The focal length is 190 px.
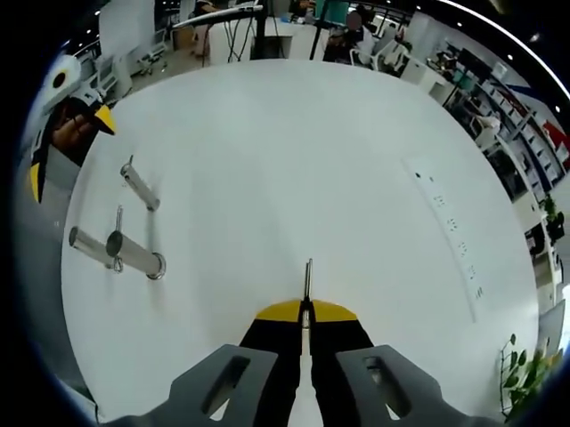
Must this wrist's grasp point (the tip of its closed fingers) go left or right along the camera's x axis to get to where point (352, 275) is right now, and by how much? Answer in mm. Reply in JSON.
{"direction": "right", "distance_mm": 48}

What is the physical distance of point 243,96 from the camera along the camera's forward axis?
0.28 m

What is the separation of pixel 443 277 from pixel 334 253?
0.520 ft

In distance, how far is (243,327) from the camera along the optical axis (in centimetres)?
13.2

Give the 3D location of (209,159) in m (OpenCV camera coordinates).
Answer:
(-0.105, -0.069, 0.202)

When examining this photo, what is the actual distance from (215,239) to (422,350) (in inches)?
9.85

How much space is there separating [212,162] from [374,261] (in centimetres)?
21.1

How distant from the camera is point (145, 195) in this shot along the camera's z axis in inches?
5.58

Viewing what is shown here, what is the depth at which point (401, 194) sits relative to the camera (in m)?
0.22

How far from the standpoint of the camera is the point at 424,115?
0.40 meters

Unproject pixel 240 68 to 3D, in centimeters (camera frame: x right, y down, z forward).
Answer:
(-13.9, -37.0, 34.6)

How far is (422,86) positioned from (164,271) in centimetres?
354.5

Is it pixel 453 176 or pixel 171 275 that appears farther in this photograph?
pixel 453 176

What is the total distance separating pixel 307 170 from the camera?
0.703 ft

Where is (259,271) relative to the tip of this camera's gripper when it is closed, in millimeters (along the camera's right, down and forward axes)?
(-36, -15, 31)

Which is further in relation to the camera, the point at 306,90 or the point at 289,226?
the point at 306,90

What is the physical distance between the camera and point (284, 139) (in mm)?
234

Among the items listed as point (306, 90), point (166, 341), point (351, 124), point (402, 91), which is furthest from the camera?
point (402, 91)

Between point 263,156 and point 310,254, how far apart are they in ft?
0.42

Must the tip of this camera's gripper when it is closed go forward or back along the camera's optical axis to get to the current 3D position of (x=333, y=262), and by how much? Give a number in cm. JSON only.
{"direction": "forward", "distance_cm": 4.4}

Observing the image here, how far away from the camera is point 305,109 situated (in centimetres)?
27.6

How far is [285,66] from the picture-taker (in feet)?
1.24

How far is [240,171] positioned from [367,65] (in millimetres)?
2237

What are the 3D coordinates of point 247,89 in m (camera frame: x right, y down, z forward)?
(-0.095, -0.245, 0.291)

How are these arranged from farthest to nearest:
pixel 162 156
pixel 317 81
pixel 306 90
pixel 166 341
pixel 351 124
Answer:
pixel 317 81
pixel 306 90
pixel 351 124
pixel 162 156
pixel 166 341

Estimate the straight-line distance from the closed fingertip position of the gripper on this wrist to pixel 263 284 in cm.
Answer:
4.2
